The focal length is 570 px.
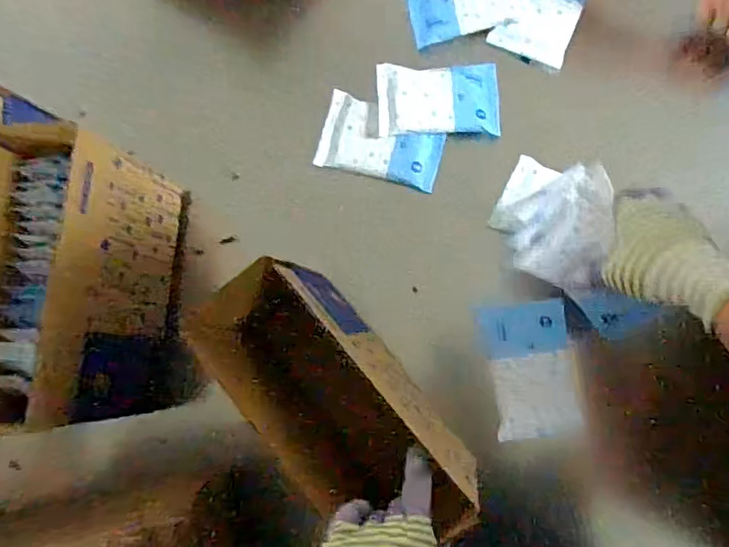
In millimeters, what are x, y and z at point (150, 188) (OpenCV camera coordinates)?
(-213, -88, 612)

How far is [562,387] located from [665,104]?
46.3cm

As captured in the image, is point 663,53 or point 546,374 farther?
point 663,53

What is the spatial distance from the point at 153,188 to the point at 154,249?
2.45 inches

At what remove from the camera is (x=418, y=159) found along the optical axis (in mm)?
639

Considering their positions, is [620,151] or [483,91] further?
[620,151]

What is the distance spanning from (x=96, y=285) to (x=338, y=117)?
306 millimetres

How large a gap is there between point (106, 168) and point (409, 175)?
298 mm

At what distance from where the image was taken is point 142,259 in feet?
1.98

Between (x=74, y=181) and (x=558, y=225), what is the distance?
1.351 ft

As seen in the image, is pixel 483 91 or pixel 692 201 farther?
pixel 692 201

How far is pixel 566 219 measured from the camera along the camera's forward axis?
467 millimetres

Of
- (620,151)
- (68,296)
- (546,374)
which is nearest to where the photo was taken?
(68,296)

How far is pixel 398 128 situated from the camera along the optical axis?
638 millimetres

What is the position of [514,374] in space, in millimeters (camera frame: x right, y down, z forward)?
(160, 104, 591)

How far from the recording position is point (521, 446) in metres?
0.57

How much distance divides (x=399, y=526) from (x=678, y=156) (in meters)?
0.66

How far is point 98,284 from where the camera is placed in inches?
21.40

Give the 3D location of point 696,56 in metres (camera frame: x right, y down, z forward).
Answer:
(0.426, -0.279, 0.680)

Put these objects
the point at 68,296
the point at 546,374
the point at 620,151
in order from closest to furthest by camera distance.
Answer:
the point at 68,296 → the point at 546,374 → the point at 620,151

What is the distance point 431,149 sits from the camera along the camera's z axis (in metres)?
0.64

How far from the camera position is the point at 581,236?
1.523 feet

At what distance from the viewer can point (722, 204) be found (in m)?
0.74
